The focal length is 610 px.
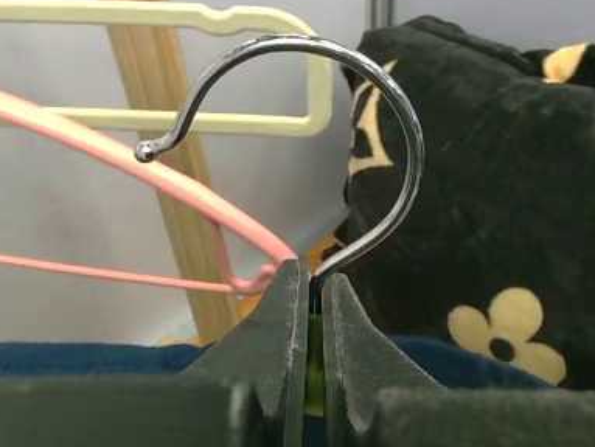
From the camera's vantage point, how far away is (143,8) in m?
0.283

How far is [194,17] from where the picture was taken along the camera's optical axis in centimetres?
28.4

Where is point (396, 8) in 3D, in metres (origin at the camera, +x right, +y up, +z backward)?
(0.128, 0.276, -0.765)

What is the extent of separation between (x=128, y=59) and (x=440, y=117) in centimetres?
28.9

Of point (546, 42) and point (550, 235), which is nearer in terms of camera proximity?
point (550, 235)

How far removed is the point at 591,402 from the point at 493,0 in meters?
0.717

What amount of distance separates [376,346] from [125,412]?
2.53 inches

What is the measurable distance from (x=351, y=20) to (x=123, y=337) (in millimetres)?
476

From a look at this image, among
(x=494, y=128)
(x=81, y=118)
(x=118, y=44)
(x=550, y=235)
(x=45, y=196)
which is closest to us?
(x=81, y=118)

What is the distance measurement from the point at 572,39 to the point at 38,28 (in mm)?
522

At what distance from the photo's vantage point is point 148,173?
240mm

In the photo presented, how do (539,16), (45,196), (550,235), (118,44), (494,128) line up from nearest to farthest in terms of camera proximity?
(118,44), (550,235), (494,128), (45,196), (539,16)

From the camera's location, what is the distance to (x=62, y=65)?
0.526 metres

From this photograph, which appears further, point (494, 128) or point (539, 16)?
point (539, 16)

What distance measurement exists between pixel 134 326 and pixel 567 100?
52.7 centimetres

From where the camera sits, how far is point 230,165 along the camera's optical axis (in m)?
0.728

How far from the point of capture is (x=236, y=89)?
67.8cm

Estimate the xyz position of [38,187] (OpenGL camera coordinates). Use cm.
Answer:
(-23.6, 3.4, -56.0)

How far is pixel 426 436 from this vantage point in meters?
0.032

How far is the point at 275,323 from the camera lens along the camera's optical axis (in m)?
0.103

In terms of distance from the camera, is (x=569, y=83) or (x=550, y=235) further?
(x=569, y=83)

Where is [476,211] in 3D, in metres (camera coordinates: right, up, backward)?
(0.152, 0.010, -0.511)

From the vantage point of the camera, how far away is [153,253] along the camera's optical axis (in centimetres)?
69.5
